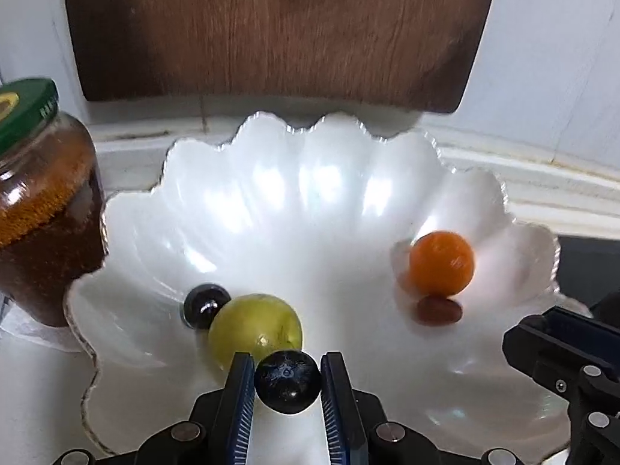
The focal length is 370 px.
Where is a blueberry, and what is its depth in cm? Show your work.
Pixel: (288, 381)
Edge pixels: (273, 353), (302, 411)
Apparent size = sqrt((302 - 273)**2 + (411 - 353)**2) = 65 px
Actual size ~ 2.2 cm
Distance from the camera = focal length * actual size / apparent size = 370 * 2.2 / 65 = 12.5 cm
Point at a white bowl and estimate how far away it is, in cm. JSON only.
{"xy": [351, 197], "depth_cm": 27.5}
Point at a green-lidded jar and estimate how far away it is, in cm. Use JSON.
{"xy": [18, 203], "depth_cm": 13.9}
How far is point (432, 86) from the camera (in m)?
0.213
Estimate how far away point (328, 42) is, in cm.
19.4
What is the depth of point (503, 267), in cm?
22.4
